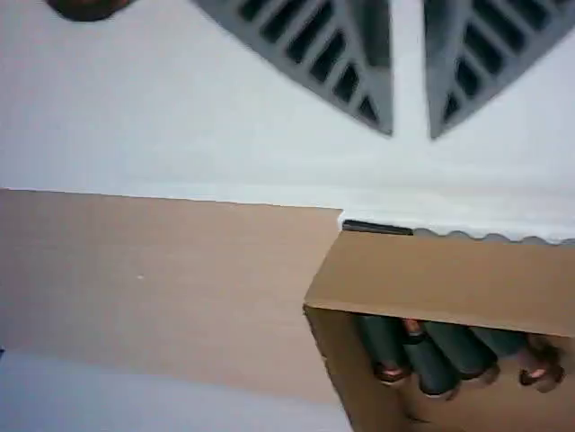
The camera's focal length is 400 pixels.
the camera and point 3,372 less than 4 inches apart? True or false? false
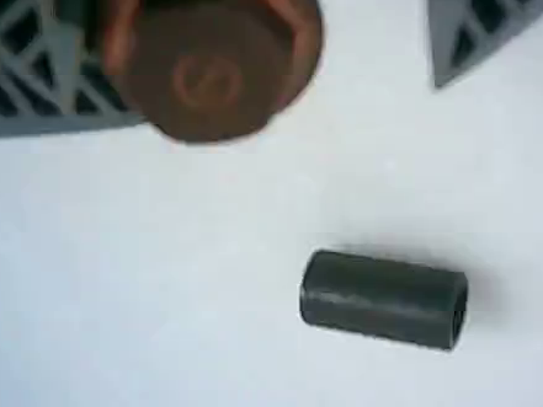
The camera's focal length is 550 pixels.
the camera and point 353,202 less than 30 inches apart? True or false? true
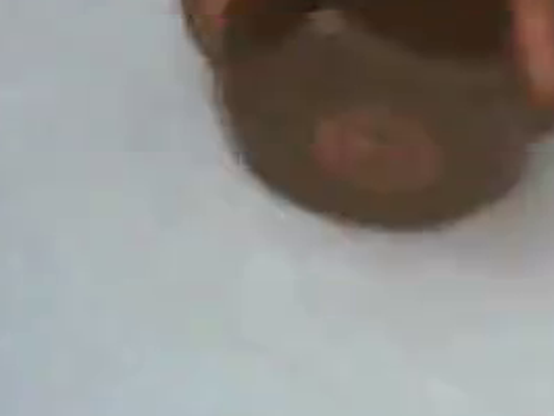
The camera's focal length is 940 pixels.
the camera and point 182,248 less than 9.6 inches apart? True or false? true
